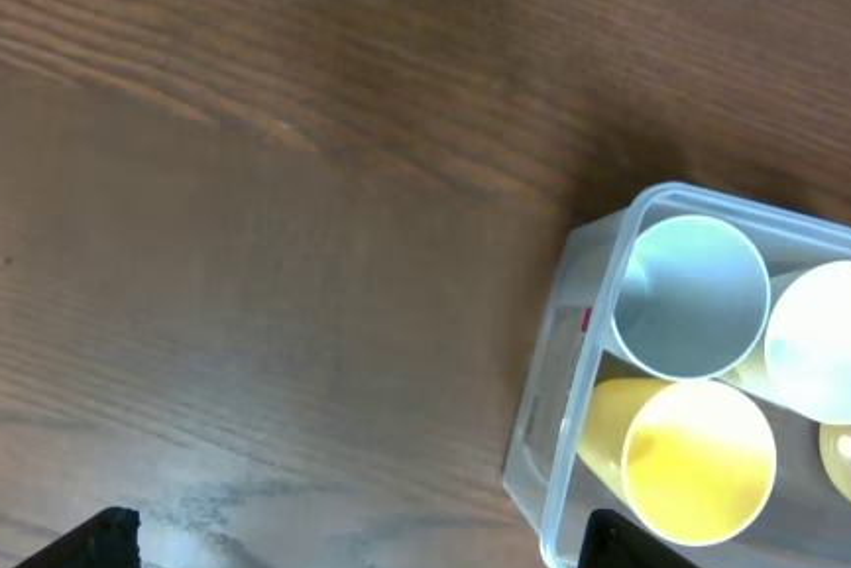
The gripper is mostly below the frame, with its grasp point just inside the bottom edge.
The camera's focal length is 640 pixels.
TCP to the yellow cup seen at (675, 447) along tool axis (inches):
7.5
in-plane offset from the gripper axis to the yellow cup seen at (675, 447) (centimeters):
right: 16.6; down: 13.0
